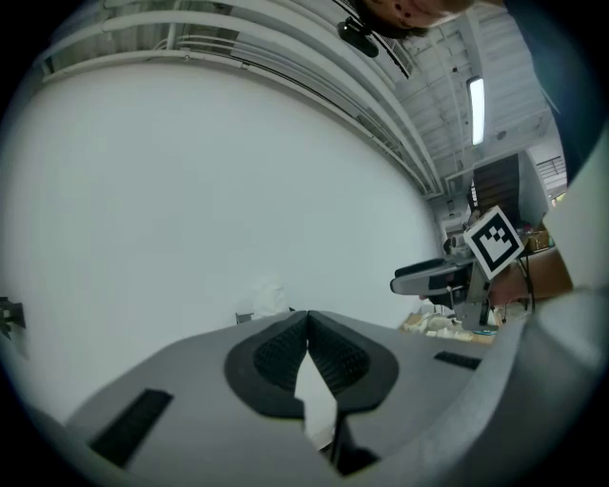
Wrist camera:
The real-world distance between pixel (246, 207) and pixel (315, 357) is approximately 0.48 m.
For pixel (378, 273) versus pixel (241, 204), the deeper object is pixel (378, 273).
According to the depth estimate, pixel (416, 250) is 1.38 m from the camera.
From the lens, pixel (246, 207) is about 0.47 m away.
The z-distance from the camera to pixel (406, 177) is 1.89 m.
